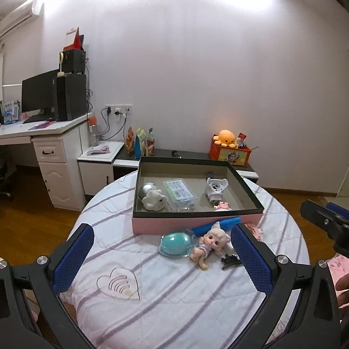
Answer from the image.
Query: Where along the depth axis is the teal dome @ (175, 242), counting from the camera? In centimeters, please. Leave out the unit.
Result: 27.1
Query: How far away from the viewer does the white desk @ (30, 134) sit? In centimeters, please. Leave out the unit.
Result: 82.5
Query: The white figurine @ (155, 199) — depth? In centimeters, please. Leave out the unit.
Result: 33.9
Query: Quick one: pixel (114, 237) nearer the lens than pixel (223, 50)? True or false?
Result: True
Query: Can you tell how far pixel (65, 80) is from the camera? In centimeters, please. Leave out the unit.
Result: 85.3
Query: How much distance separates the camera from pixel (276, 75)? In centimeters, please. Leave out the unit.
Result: 114.1
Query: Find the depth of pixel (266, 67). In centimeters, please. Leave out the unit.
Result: 111.4
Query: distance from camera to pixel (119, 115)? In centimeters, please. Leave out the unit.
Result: 133.1
